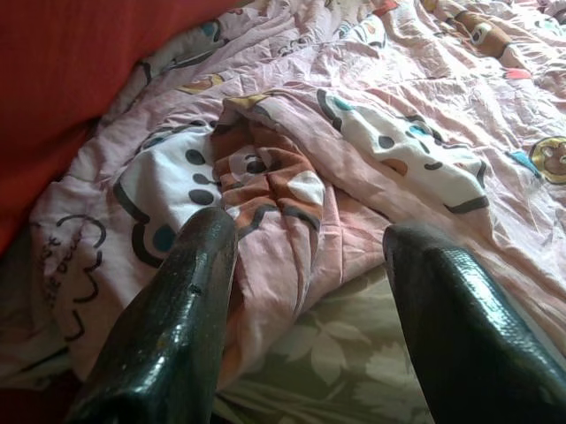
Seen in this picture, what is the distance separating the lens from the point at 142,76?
523 millimetres

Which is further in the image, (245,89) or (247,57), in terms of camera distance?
(247,57)

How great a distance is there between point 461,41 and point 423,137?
49.5 cm

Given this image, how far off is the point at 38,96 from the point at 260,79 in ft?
0.850

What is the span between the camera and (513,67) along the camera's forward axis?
675 millimetres

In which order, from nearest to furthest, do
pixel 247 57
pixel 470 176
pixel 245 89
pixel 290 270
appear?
pixel 290 270
pixel 470 176
pixel 245 89
pixel 247 57

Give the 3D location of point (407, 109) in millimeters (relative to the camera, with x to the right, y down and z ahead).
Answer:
(157, -133, 459)

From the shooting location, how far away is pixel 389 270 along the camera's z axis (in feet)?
0.323

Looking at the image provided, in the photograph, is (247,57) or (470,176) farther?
(247,57)

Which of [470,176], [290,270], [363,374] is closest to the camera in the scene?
[290,270]

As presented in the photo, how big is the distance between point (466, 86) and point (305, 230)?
16.13 inches

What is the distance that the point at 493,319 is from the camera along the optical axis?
57 mm

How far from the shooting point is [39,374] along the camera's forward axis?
1.231 ft

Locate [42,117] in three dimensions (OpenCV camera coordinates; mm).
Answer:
(-216, -84, 312)

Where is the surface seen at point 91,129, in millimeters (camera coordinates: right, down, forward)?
(-245, -103, 444)

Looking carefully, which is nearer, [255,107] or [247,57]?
[255,107]

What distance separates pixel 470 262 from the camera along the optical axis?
0.068m

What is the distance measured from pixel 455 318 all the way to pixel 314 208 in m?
0.220

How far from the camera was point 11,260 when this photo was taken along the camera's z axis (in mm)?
353

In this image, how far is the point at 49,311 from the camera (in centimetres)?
34.4

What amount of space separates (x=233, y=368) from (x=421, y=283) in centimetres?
20.1

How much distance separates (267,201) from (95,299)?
168 mm

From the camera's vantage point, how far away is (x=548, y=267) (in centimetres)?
32.5
